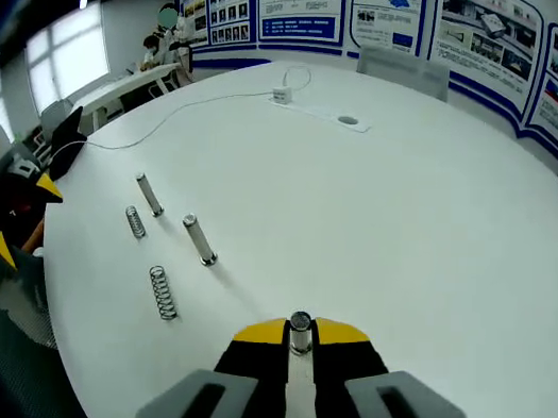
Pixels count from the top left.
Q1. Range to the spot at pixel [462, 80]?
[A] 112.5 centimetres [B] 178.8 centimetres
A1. [A] 112.5 centimetres

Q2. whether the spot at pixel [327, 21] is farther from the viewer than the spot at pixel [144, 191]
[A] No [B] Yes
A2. [B] Yes

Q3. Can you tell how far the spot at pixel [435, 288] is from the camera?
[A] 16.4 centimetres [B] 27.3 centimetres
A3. [A] 16.4 centimetres

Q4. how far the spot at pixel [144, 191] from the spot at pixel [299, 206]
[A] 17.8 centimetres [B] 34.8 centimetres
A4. [A] 17.8 centimetres

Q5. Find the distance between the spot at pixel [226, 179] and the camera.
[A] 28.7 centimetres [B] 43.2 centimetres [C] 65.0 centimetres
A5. [A] 28.7 centimetres

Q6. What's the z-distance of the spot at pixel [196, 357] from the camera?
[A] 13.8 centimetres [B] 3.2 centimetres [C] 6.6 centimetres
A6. [A] 13.8 centimetres

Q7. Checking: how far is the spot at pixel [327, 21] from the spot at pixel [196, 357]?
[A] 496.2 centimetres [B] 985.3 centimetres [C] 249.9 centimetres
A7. [C] 249.9 centimetres

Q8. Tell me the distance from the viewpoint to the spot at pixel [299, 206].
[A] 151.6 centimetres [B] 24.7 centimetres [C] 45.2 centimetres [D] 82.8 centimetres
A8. [B] 24.7 centimetres

